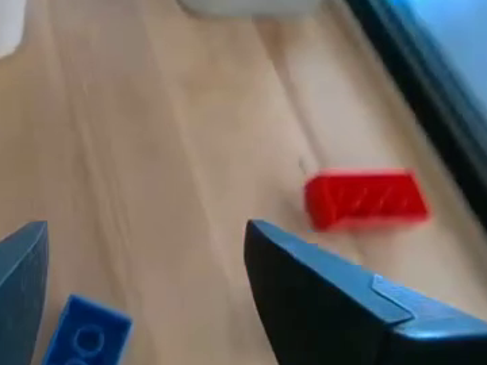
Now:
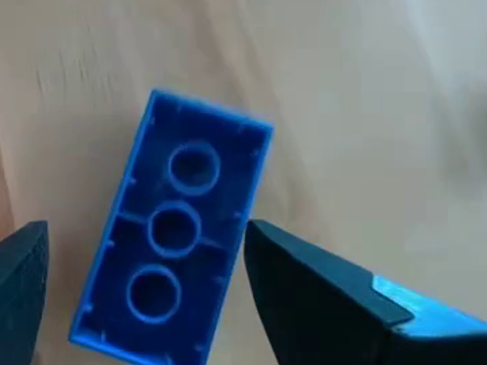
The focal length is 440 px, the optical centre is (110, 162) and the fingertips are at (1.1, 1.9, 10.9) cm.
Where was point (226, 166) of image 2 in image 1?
[107, 340]
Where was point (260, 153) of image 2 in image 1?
[125, 334]
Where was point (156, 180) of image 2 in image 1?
[67, 346]
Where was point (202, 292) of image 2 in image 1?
out of view
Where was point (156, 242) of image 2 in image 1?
out of view
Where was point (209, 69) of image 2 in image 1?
[104, 278]
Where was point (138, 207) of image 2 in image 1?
[57, 361]
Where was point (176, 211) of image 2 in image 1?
out of view
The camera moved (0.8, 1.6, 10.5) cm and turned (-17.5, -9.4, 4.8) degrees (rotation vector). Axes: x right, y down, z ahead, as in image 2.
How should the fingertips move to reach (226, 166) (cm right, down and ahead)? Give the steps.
In image 1: (107, 340)
Lens distortion: small
Corrected for the turn = (107, 340) rotated by (17.5, 9.4, -4.8) degrees = (187, 195)
Parallax in x = 187 - 226 = -39 px
Pixels from centre = 187 - 110 = 77 px
Depth = (focal length × move right - pixels from centre × move ahead) / parallax = (440 × 0.8 - 77 × 10.5) / (-39) = (352 - 808.5) / (-39) = -456.5 / (-39) = 11.7 cm
Right of the camera = (x - centre x) × depth / focal length = (226 - 110) × 11.7 / 440 = 3.1 cm
Down from the camera = (y - centre y) × depth / focal length = (166 - 162) × 11.7 / 440 = 0.1 cm
Offset = (right, down, depth) - fingertips = (3.1, 0.1, 11.7) - (1.1, 1.9, 10.9) = (2.0, -1.8, 0.8) cm
Is that point where the fingertips would close? maybe
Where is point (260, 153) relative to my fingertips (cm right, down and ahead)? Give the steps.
In image 1: (125, 334)
Lens distortion: small
Corrected for the turn = (125, 334) rotated by (17.5, 9.4, -4.8) degrees = (204, 189)
Parallax in x = 204 - 260 = -56 px
Pixels from centre = 204 - 110 = 94 px
Depth = (focal length × move right - pixels from centre × move ahead) / parallax = (440 × 0.8 - 94 × 10.5) / (-56) = (352 - 987) / (-56) = -635 / (-56) = 11.3 cm
Right of the camera = (x - centre x) × depth / focal length = (260 - 110) × 11.3 / 440 = 3.9 cm
Down from the camera = (y - centre y) × depth / focal length = (153 - 162) × 11.3 / 440 = -0.2 cm
Offset = (right, down, depth) - fingertips = (3.9, -0.2, 11.3) - (1.1, 1.9, 10.9) = (2.8, -2.1, 0.4) cm
Is that point where the fingertips would close? no
